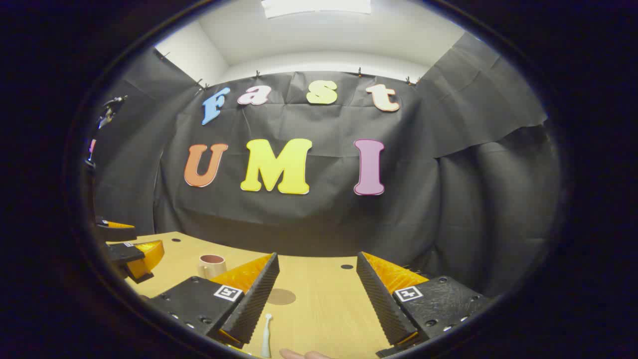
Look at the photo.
Input: Depth-wise, the cup at [211, 266] or the spot at [443, 119]: which comes first?
A) the spot at [443, 119] B) the cup at [211, 266]
Output: B) the cup at [211, 266]
Input: Depth-wise, the spot at [399, 122] or the coaster at [280, 296]: which comes first?
A) the coaster at [280, 296] B) the spot at [399, 122]
Output: A) the coaster at [280, 296]
Input: Depth-wise, the spot at [416, 249] or the spot at [185, 164]: which comes first?
A) the spot at [416, 249] B) the spot at [185, 164]
Output: A) the spot at [416, 249]
Input: Depth-wise, the spot at [333, 287] or the spot at [206, 119]: which comes first?
A) the spot at [206, 119] B) the spot at [333, 287]
Output: B) the spot at [333, 287]
Input: How far back from the lens is the spot at [359, 79]?
A) 59.0 in B) 35.3 in
Output: B) 35.3 in
Input: Between the coaster at [280, 296] and the cup at [211, 266], how far is it?
A) 18.1 in B) 35.3 in C) 9.3 in D) 68.7 in
Output: C) 9.3 in
